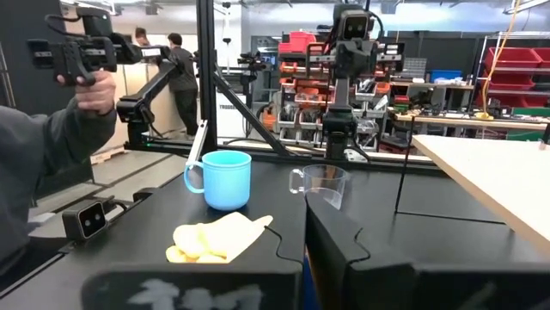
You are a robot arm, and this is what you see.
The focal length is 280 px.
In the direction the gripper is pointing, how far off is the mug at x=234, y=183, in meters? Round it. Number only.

0.35

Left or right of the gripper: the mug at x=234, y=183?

left

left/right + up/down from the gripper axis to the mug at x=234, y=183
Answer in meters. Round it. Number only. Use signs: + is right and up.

(-0.09, -0.16)

